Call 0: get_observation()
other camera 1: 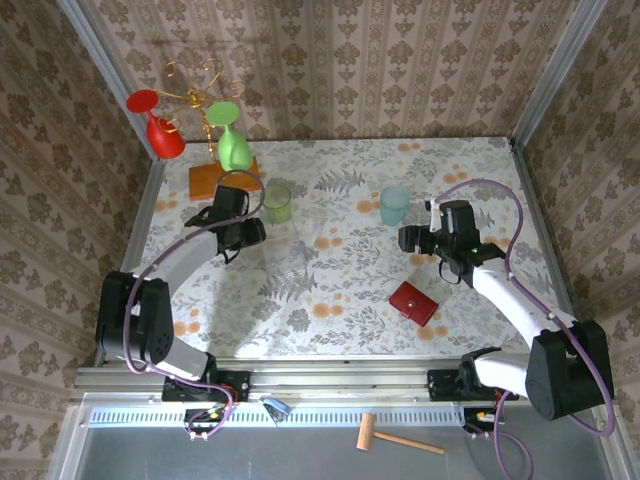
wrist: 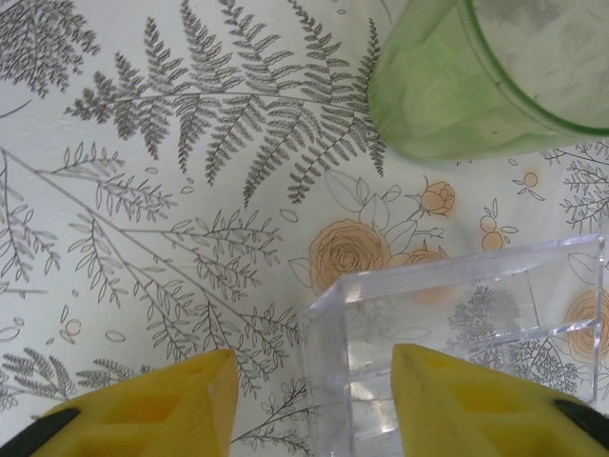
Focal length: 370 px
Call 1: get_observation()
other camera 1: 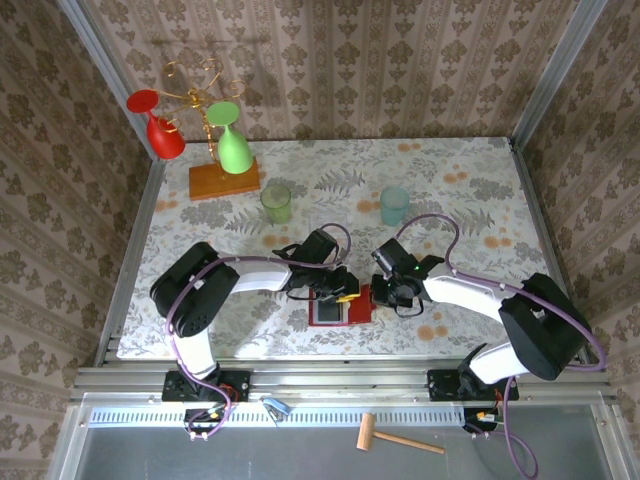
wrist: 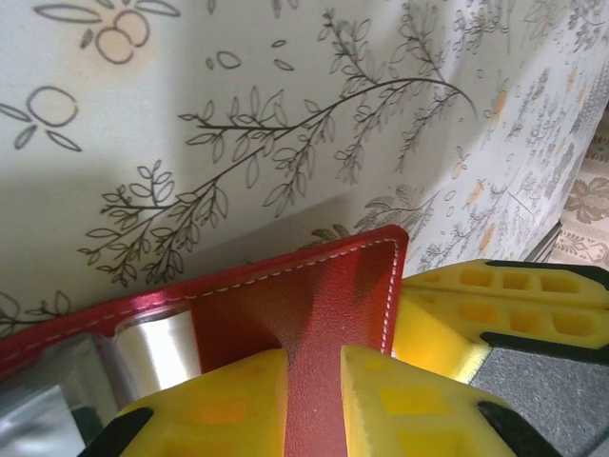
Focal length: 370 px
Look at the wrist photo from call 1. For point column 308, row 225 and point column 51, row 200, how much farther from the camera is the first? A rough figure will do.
That's about 49 millimeters.
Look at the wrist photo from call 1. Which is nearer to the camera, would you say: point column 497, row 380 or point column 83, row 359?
Point column 83, row 359 is closer to the camera.
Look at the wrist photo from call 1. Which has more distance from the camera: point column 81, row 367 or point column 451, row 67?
Point column 451, row 67, by depth.
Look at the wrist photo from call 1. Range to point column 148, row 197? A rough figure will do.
68 millimeters.
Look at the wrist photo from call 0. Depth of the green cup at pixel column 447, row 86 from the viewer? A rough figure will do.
The green cup at pixel column 447, row 86 sits about 113 millimeters away.
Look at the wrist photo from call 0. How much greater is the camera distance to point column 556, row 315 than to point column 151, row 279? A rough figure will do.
Approximately 44 millimeters.
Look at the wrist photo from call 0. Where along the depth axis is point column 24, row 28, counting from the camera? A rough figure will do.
Around 151 millimeters.
